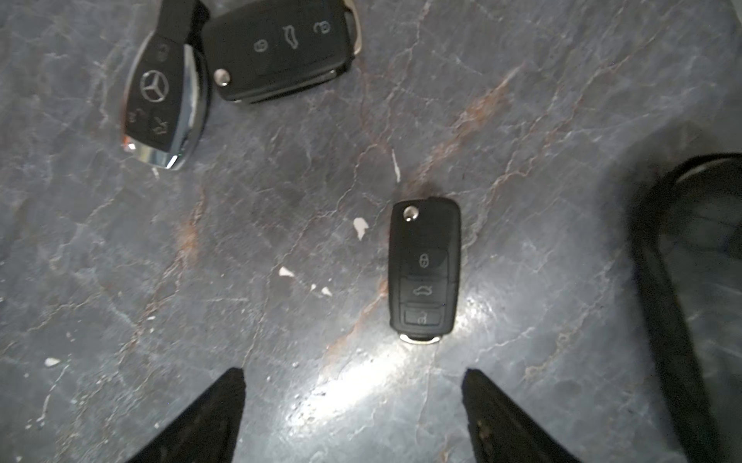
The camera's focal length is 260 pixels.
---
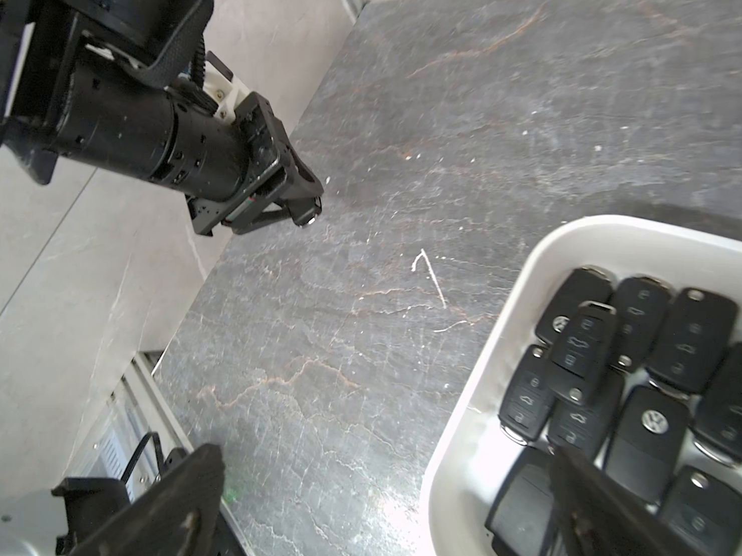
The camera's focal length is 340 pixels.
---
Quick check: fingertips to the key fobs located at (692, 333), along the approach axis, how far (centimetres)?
11.8 cm
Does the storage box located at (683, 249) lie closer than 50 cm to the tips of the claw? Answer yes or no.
yes
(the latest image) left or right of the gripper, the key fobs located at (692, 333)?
right
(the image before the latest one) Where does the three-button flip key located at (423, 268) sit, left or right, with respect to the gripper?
right
